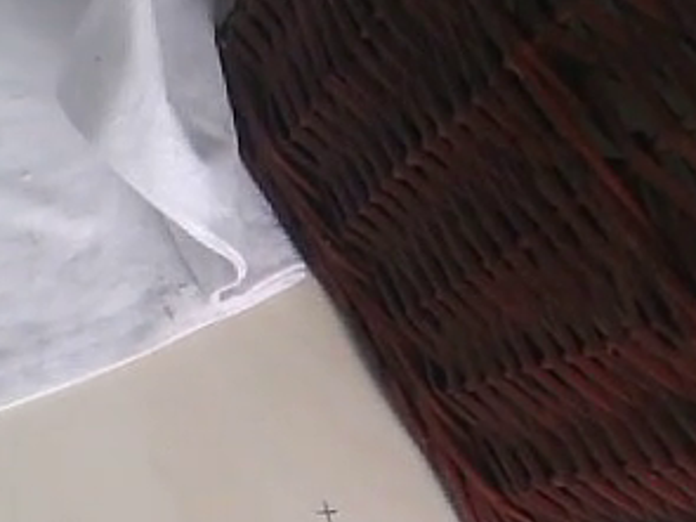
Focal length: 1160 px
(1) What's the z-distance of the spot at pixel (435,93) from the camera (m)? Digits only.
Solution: 0.369
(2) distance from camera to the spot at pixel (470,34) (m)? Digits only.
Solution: 0.342
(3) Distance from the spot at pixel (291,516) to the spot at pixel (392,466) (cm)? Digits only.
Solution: 5.0
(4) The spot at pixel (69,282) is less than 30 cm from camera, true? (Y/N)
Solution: N.
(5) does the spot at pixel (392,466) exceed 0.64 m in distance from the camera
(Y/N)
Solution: N.
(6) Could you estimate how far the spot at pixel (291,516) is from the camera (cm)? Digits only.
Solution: 46.8
